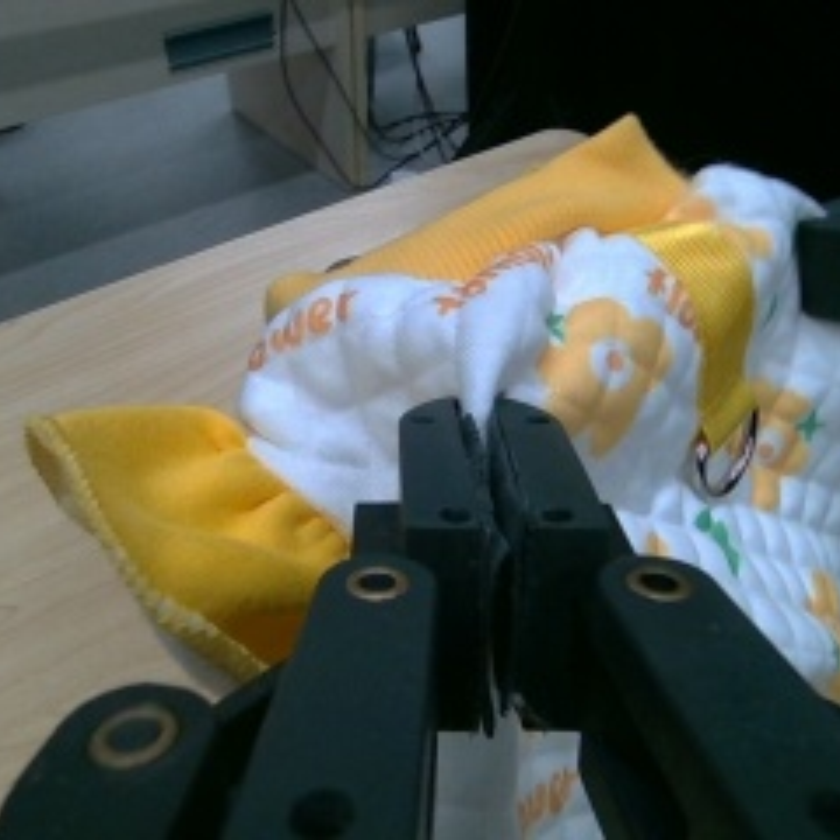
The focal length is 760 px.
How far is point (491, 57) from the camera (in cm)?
143.4
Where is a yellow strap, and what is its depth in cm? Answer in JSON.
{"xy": [708, 264], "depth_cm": 14.9}
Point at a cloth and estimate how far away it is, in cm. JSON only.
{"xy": [589, 299], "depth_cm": 12.4}
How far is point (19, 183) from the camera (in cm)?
164.2
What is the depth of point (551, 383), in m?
0.113
